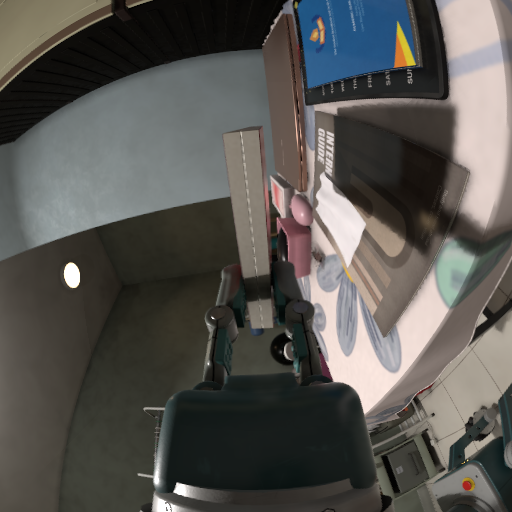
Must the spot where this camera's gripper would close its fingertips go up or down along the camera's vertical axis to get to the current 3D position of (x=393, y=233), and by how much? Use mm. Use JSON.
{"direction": "up", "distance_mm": 38}

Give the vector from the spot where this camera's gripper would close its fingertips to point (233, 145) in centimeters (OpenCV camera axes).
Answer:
(-1.0, -5.8, -4.3)

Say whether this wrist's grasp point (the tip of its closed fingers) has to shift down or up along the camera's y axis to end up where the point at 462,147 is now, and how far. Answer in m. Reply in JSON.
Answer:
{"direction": "up", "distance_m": 0.087}

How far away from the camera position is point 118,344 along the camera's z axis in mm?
1918

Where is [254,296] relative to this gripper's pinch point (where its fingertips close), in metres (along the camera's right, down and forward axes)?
(-0.003, 0.005, -0.001)

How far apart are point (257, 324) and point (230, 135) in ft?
0.343

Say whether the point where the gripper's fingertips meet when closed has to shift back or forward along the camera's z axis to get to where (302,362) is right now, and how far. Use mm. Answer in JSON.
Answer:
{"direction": "back", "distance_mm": 45}

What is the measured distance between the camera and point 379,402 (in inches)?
9.22

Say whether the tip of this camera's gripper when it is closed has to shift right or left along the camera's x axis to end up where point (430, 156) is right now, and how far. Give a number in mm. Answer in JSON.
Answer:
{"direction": "right", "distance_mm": 125}

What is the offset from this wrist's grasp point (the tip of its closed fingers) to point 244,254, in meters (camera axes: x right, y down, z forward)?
(-0.007, -0.017, -0.016)

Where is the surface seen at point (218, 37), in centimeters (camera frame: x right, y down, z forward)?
(-10.1, -58.8, 38.6)

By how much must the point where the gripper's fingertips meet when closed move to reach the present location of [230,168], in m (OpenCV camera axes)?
(-0.012, -0.050, -0.038)

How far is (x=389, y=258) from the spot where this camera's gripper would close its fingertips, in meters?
0.155

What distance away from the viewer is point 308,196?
0.434 meters

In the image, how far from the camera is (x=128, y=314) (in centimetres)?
230.2

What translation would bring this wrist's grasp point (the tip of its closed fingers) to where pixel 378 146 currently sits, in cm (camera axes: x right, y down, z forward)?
(11.6, -12.1, 5.4)

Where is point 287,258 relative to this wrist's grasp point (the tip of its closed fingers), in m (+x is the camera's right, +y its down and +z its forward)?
(0.068, -0.011, 0.373)

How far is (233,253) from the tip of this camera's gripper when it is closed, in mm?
2680
